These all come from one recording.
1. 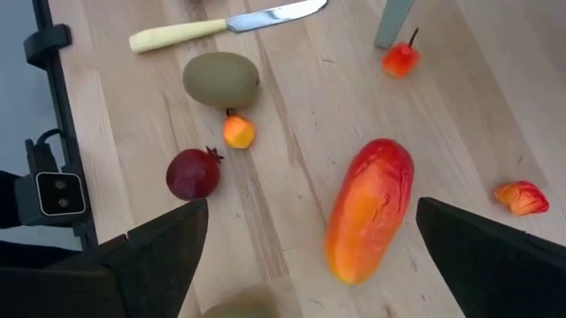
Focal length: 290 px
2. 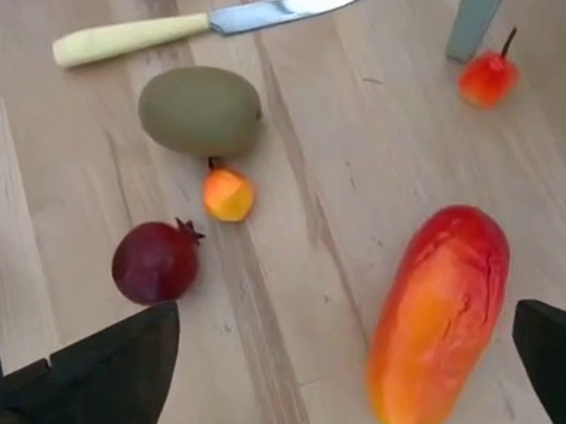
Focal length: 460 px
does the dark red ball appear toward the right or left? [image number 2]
left

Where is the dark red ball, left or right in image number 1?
left

